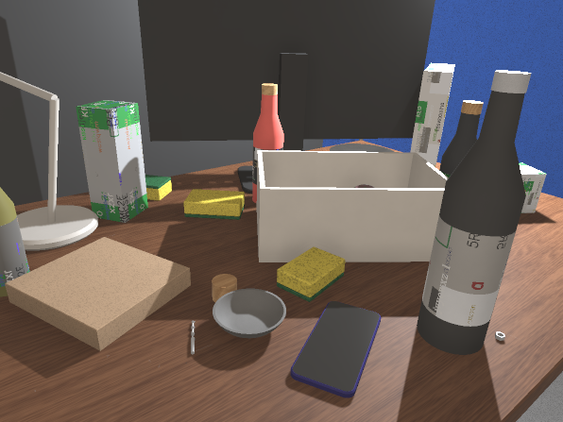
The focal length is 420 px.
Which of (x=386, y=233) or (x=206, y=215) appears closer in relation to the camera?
(x=386, y=233)

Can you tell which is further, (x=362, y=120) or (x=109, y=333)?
(x=362, y=120)

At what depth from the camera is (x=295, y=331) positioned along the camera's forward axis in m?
0.505

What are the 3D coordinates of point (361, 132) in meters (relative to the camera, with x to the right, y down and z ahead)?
(0.184, -0.181, 0.979)

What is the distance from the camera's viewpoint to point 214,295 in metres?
0.547

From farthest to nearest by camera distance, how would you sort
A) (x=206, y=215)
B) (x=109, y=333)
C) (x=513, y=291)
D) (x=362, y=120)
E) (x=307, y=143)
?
(x=307, y=143)
(x=362, y=120)
(x=206, y=215)
(x=513, y=291)
(x=109, y=333)

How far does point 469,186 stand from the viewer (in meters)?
0.416

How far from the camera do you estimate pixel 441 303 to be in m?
0.468

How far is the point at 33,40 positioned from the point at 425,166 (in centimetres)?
83.8

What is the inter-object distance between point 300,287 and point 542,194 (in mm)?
707

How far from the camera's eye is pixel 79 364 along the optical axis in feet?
1.458

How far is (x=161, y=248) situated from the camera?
2.217 ft

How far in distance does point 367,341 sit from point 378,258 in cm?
20.0

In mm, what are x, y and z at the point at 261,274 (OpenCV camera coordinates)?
(-30, 92, 618)

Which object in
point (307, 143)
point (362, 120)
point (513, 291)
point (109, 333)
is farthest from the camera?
point (307, 143)

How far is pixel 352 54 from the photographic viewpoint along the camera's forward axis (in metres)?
0.904

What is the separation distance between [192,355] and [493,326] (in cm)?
36.7

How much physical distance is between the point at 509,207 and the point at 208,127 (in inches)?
25.64

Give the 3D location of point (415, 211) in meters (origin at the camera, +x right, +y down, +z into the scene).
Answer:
(0.198, 0.001, 0.632)

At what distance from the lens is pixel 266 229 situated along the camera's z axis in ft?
2.057

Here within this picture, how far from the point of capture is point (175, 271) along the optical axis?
0.563 metres

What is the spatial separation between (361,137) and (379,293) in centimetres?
49.2
